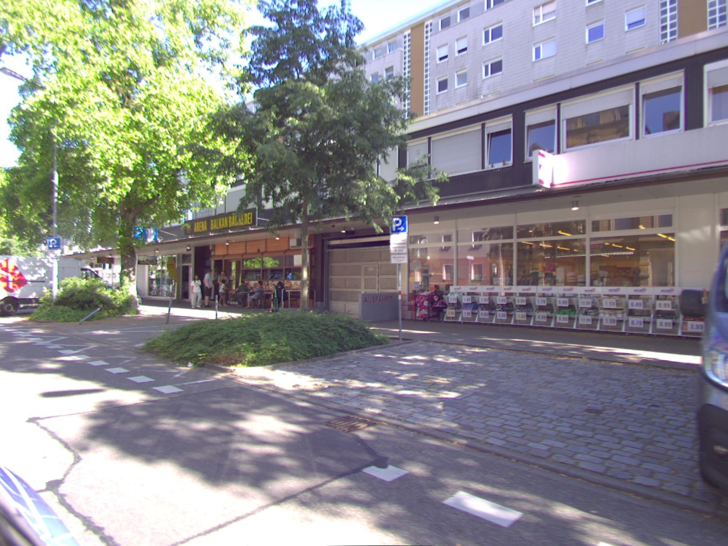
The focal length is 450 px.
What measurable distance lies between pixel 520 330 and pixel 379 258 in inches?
287

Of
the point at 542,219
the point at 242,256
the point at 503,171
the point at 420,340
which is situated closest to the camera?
the point at 420,340

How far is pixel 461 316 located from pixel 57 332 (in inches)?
490

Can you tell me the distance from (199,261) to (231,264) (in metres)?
4.12

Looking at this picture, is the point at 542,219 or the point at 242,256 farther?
the point at 242,256

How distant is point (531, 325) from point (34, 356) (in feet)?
39.4

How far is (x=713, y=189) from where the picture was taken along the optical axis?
1022cm

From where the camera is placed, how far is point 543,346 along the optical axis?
9330mm

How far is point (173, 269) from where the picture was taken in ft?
92.7

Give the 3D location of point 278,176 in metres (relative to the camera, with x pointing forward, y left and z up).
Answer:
(10.85, 2.01, 2.22)

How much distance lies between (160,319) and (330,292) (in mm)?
6876

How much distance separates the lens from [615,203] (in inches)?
468

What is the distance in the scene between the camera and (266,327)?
28.0ft

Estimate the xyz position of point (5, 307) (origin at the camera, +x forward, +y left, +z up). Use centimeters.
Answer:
(2019, 1530, -143)

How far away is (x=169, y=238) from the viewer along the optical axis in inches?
1243

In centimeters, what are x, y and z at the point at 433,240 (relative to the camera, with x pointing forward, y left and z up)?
(1822, -281, 130)

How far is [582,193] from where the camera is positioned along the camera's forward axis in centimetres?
1067

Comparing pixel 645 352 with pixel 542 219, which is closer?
pixel 645 352

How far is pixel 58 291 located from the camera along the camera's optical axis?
2049 cm

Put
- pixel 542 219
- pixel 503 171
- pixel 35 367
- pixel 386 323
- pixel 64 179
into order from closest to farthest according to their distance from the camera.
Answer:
pixel 35 367 < pixel 542 219 < pixel 503 171 < pixel 386 323 < pixel 64 179

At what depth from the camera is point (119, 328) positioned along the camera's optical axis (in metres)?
14.8

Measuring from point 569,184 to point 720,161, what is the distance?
9.72 ft

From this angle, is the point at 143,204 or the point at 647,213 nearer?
the point at 647,213
